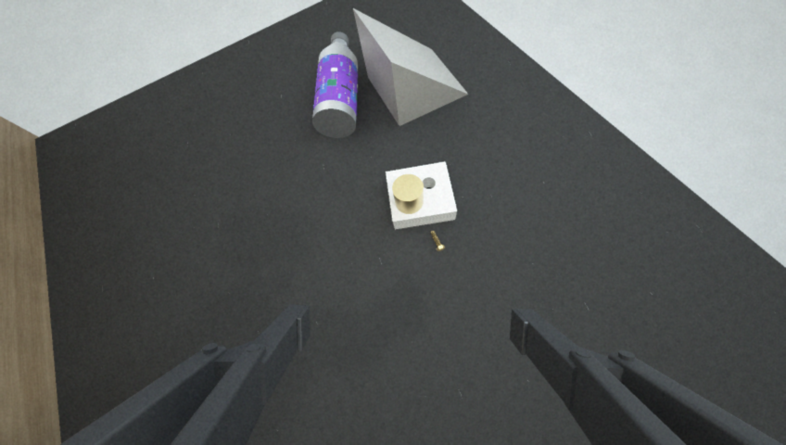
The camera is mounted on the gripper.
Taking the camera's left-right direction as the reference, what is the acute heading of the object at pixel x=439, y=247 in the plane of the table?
approximately 67 deg
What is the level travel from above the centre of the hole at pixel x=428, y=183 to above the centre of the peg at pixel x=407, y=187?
approximately 3.6 centimetres
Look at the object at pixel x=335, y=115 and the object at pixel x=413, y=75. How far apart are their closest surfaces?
approximately 1.2 centimetres
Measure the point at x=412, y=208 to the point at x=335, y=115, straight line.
approximately 18.2 centimetres
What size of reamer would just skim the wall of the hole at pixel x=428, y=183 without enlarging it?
approximately 1.8 centimetres
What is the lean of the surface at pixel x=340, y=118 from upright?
approximately 0 deg
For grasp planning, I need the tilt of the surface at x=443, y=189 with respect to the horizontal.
approximately 0 deg
